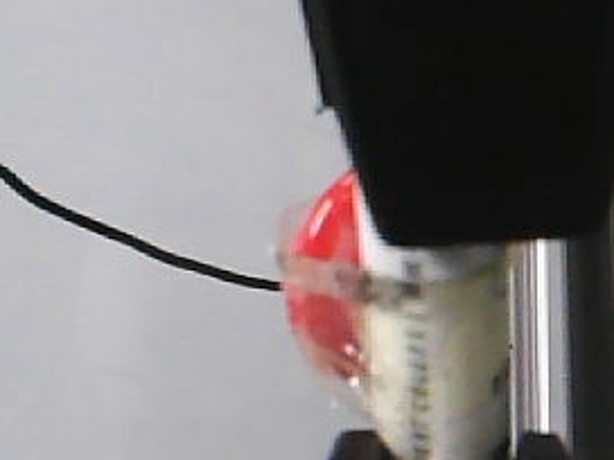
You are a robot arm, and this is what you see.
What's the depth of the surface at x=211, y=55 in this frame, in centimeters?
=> ~33.0 cm.
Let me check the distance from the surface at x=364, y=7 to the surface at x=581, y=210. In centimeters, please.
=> ~2.8 cm.
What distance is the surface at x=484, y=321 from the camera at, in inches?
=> ~4.3 in.
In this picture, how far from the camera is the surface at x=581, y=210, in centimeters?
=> ~9.8 cm.
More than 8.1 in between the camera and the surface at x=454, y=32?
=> Nope.
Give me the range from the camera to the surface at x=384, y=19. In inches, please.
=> ~3.4 in.
